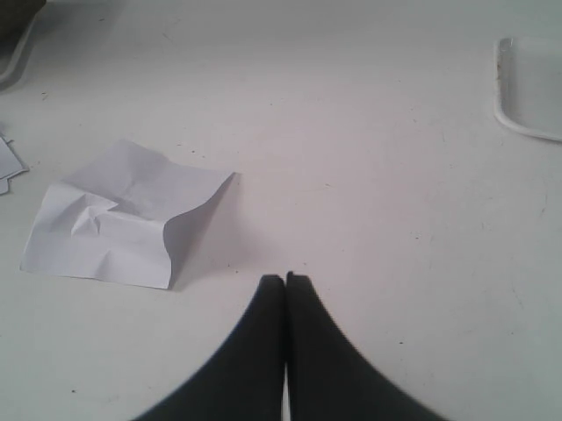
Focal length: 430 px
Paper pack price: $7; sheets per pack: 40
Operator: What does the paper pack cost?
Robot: The paper pack costs $7.
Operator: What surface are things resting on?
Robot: a pale, worn flat surface
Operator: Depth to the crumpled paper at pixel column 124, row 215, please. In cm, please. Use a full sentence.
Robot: The camera depth at the crumpled paper at pixel column 124, row 215 is 28.2 centimeters.
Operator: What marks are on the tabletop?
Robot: small dark specks and scratches
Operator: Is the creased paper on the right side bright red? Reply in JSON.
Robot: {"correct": false, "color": "white", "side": "left"}
